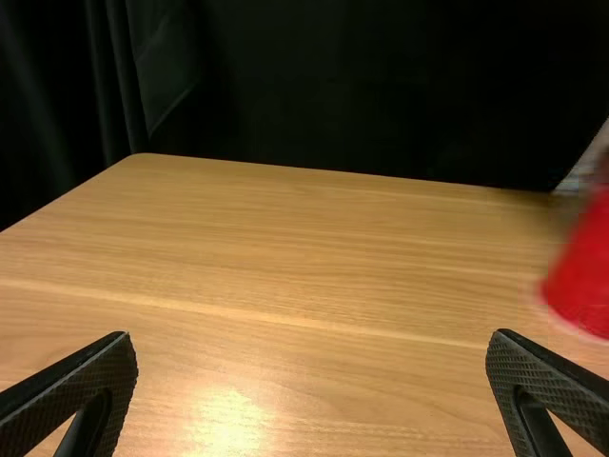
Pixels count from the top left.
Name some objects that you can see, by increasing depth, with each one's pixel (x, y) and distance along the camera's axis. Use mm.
- red cup: [577, 288]; 325 mm
- black curtain: [510, 94]; 620 mm

